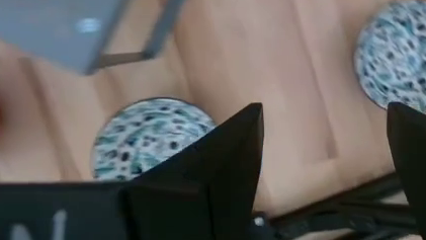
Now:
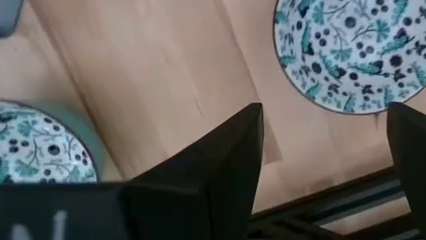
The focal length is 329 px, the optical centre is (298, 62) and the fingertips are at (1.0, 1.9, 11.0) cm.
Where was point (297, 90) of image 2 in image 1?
[369, 98]
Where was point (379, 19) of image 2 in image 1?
[409, 54]
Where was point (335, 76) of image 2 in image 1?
[383, 91]
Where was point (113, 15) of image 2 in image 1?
[229, 44]
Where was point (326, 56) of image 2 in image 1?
[375, 78]
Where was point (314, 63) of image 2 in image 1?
[369, 82]
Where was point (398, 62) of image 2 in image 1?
[423, 82]
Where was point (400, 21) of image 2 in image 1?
[423, 55]
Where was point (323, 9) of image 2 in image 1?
[374, 46]
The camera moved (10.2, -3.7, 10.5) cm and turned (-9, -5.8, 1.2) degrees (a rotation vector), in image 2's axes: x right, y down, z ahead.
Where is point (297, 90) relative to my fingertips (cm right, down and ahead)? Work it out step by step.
Match in image 1: (369, 98)
Lens distortion: small
Without the rotation = (369, 98) rotated by (9, 5.8, -1.2) degrees = (405, 45)
Disparity in x = 405 - 297 = 108 px
Pixels from centre = 405 - 298 = 107 px
Depth = (focal length × move right - pixels from centre × move ahead) / disparity = (329 × 10.2 - 107 × 10.5) / 108 = (3355.8 - 1123.5) / 108 = 2232.3 / 108 = 20.7 cm
Right of the camera = (x - centre x) × depth / focal length = (297 - 298) × 20.7 / 329 = -0.1 cm
Down from the camera = (y - centre y) × depth / focal length = (90 - 62) × 20.7 / 329 = 1.8 cm
Offset = (right, down, depth) - fingertips = (-0.1, 1.8, 20.7) - (1.0, 1.9, 11.0) = (-1.1, -0.1, 9.7) cm
Would closing now pinch that exact spot? no
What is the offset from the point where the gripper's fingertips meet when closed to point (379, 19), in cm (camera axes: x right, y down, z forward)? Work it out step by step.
Match in image 1: (409, 54)
Lens distortion: small
Without the rotation = (409, 54) rotated by (9, 5.8, -1.2) degrees = (449, -3)
Disparity in x = 449 - 379 = 70 px
Pixels from centre = 449 - 298 = 151 px
Depth = (focal length × move right - pixels from centre × move ahead) / disparity = (329 × 10.2 - 151 × 10.5) / 70 = (3355.8 - 1585.5) / 70 = 1770.3 / 70 = 25.3 cm
Right of the camera = (x - centre x) × depth / focal length = (379 - 298) × 25.3 / 329 = 6.2 cm
Down from the camera = (y - centre y) × depth / focal length = (19 - 62) × 25.3 / 329 = -3.3 cm
Offset = (right, down, depth) - fingertips = (6.2, -3.3, 25.3) - (1.0, 1.9, 11.0) = (5.2, -5.2, 14.3) cm
Would closing now pinch that exact spot? no
